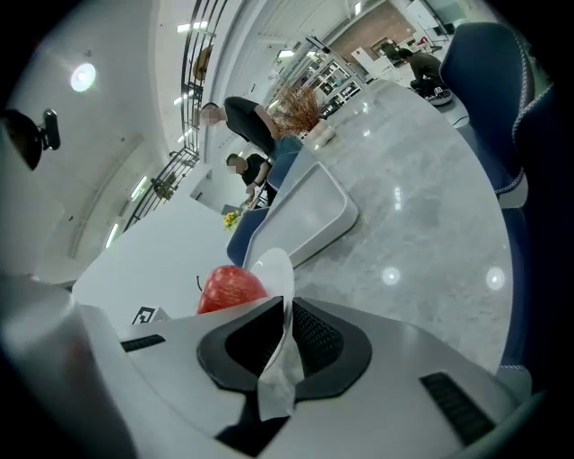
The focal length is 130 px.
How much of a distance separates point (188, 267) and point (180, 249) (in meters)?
0.399

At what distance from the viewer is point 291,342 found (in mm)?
169

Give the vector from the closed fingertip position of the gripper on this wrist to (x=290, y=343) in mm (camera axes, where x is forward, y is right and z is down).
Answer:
(62, 10, 114)

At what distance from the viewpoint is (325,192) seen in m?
0.284

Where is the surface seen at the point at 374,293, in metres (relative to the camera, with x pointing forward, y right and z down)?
(0.122, 0.091, 0.065)

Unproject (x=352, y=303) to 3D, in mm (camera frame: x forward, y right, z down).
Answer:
(136, 73, 82)

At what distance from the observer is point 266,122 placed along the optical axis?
1001 mm

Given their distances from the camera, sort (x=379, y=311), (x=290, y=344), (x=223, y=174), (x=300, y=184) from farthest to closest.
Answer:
(x=223, y=174) > (x=300, y=184) > (x=290, y=344) > (x=379, y=311)

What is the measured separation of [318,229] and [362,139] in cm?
27.0

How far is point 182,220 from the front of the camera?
241.2 cm

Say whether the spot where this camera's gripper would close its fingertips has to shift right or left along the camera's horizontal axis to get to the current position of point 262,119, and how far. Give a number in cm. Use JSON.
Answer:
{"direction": "left", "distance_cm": 22.7}

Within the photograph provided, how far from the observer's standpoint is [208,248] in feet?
8.598

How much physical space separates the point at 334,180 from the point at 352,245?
0.424 feet

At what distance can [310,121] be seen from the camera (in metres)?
0.419

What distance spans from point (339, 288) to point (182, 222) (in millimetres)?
3203

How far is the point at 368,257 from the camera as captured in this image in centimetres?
15.0

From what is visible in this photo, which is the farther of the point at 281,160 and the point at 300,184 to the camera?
the point at 281,160

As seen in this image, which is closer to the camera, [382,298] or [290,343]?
[382,298]

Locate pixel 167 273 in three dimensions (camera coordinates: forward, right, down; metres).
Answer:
(2.076, -2.375, 0.826)

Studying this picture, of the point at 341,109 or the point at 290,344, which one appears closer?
the point at 290,344

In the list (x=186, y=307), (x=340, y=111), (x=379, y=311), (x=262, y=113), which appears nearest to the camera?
(x=379, y=311)

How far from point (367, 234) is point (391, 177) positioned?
0.101 meters

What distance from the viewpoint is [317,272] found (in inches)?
8.24

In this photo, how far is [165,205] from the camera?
2.252 m

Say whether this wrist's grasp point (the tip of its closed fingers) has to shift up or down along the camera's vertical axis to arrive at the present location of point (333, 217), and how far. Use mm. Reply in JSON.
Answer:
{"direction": "up", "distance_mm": 78}

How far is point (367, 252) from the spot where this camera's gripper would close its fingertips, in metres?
0.119

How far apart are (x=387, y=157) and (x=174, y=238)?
3.240 m
